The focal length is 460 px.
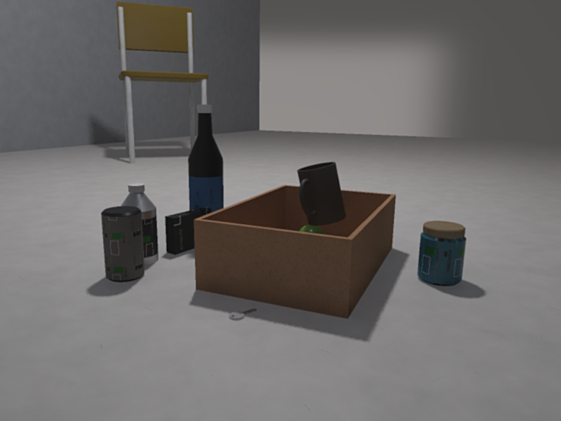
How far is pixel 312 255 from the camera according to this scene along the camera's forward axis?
0.671 m

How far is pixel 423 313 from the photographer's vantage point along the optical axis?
0.689 m

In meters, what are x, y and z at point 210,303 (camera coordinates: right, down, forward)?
(-0.108, 0.144, 0.714)

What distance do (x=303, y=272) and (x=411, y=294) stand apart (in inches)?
8.06

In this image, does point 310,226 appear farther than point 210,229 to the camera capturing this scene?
Yes

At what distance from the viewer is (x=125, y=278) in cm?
78.9

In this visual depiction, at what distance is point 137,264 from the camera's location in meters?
0.797

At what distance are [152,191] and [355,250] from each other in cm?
111.8

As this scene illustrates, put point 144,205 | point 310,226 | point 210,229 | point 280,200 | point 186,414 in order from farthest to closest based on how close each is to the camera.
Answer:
1. point 280,200
2. point 310,226
3. point 144,205
4. point 210,229
5. point 186,414

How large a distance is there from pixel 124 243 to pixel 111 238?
23mm

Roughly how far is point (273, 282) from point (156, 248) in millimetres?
301

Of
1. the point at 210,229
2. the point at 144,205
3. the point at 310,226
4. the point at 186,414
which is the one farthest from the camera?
the point at 310,226

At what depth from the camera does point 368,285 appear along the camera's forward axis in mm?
794

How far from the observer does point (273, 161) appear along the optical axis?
8.445ft

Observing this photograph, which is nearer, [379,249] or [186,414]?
[186,414]

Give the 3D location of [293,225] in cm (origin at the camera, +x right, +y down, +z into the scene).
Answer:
(3.1, 3.6, 108.5)

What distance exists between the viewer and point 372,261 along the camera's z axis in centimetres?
80.8

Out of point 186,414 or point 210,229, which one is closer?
point 186,414

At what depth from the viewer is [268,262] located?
2.305 ft

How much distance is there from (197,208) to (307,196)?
0.247 meters

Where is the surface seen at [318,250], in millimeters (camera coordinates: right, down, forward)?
(54, 58, 666)

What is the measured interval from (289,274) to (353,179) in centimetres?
132.9

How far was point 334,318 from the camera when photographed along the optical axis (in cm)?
67.1
